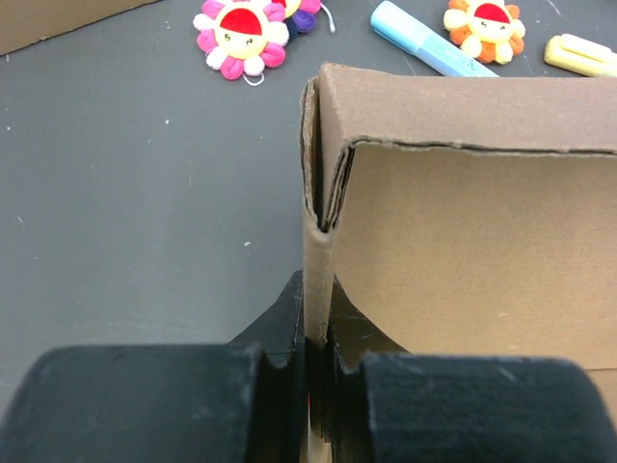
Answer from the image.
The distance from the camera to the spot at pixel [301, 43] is 293 millimetres.
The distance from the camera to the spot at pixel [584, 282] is 174 millimetres.
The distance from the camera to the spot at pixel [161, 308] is 229 millimetres.
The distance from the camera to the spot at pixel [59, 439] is 29 millimetres.
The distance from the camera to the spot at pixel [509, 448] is 28 millimetres.
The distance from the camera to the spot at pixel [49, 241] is 234 millimetres.
